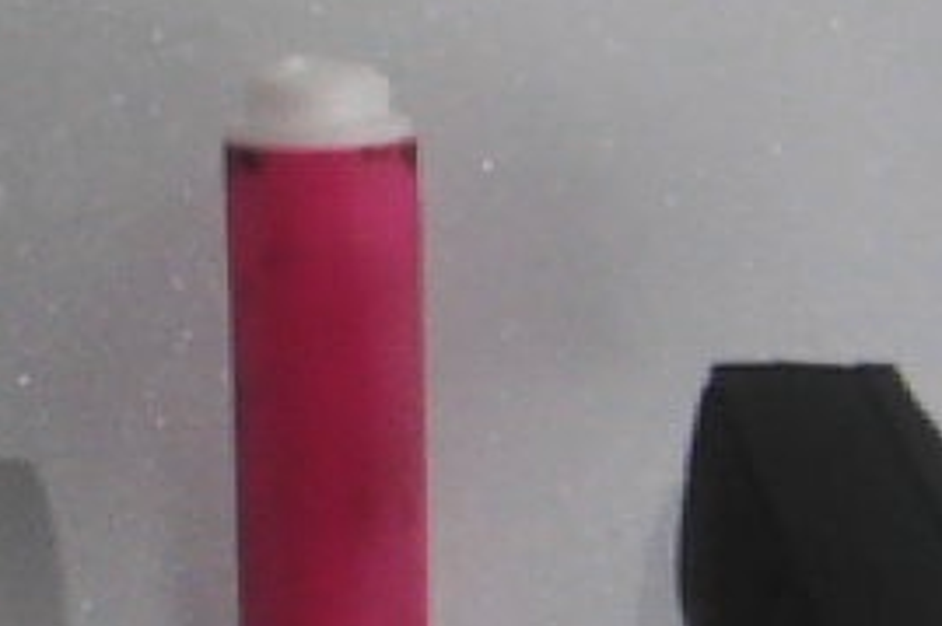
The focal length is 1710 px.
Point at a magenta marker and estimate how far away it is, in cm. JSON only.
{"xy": [320, 159], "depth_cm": 13.6}
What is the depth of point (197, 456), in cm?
14.9
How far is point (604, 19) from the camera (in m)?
0.149
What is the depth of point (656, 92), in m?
0.149
